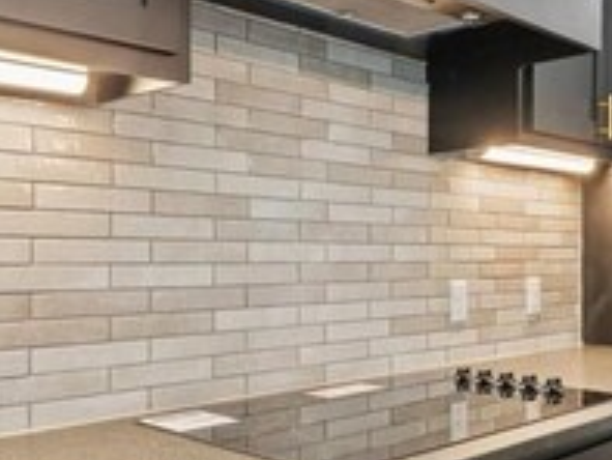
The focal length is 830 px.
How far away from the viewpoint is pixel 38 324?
5.00 feet

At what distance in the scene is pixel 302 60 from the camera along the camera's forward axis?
200 cm

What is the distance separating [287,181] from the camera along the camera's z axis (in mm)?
1964

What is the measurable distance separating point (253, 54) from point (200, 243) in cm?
45

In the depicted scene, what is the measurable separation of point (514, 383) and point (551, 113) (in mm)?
739

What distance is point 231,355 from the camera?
1.83m

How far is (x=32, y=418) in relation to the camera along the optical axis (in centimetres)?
151

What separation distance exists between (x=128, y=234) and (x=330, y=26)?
2.31 ft

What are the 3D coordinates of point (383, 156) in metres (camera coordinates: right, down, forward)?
(0.21, -0.19, 2.20)

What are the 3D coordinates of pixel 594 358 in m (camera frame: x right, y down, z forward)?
(0.90, 0.40, 2.52)

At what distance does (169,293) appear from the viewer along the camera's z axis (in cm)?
173

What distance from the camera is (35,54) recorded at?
1.21 metres

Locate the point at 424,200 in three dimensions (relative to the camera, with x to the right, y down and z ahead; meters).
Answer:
(0.33, -0.08, 2.32)

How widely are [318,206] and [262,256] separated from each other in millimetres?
218

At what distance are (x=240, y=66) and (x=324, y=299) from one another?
0.59 m

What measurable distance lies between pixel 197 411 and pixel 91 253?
392 millimetres

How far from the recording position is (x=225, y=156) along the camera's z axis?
1834 millimetres

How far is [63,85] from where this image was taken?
59.1 inches
